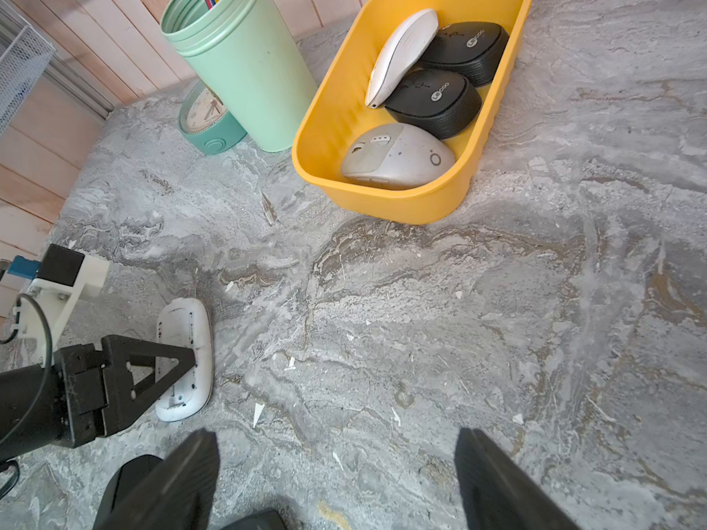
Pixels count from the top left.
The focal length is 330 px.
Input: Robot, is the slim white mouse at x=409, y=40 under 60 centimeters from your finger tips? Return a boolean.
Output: true
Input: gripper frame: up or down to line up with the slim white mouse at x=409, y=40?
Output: up
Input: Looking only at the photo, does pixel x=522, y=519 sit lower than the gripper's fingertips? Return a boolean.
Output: true
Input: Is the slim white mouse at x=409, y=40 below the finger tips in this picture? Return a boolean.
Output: false
